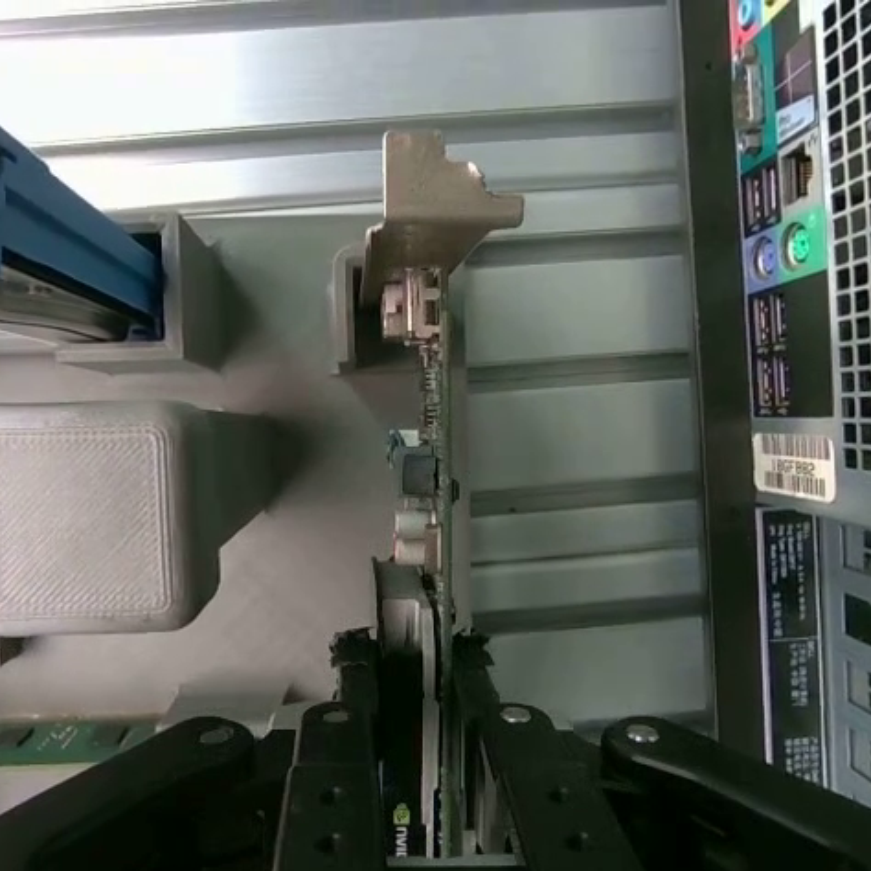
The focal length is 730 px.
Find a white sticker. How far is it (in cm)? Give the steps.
Location: (792, 463)
Edges: (794, 434), (794, 497)
Size in pixels = 497 - 434 = 63 px
Real size ~ 1.7 cm
Depth = focal length * real size / size in pixels = 730 * 1.7 / 63 = 19.7 cm
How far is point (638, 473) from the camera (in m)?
0.233
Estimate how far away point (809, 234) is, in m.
0.183
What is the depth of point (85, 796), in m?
0.086
